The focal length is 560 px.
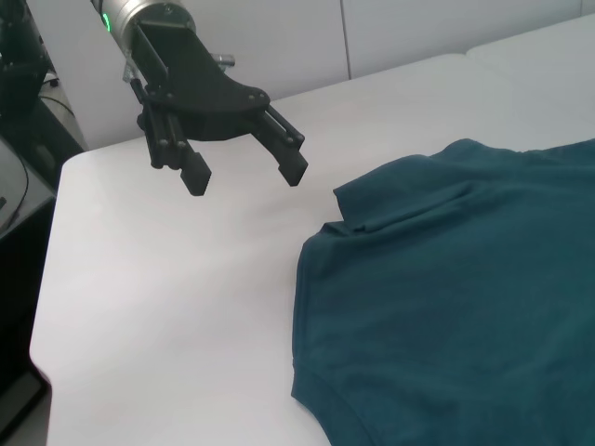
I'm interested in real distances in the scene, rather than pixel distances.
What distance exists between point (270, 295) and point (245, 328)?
0.131 ft

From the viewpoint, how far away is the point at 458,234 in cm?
50.0

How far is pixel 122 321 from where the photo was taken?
493 mm

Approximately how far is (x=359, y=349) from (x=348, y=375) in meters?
0.025

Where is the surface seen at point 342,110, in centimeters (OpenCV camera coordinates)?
(5.3, -15.5, 76.2)

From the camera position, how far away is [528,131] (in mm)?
615

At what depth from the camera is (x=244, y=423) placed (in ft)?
1.251

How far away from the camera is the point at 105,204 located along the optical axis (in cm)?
66.9

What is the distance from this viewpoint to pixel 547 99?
66.8 cm

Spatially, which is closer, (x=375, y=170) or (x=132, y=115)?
(x=375, y=170)

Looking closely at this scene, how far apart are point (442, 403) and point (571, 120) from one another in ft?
1.281

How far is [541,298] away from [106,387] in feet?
1.101

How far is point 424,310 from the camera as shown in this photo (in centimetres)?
43.8

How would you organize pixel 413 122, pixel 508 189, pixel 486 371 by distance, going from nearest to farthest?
pixel 486 371
pixel 508 189
pixel 413 122

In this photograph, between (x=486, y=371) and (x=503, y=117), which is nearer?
(x=486, y=371)

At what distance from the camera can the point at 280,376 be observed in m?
0.409

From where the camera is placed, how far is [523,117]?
64.3 cm

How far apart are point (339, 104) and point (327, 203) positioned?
0.810 feet

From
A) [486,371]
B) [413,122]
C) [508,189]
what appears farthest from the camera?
[413,122]

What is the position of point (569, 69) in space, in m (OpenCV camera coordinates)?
(0.340, -0.199, 0.728)

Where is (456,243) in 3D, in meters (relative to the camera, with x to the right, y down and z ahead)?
(0.133, 0.017, 0.491)

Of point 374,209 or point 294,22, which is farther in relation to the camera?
point 294,22
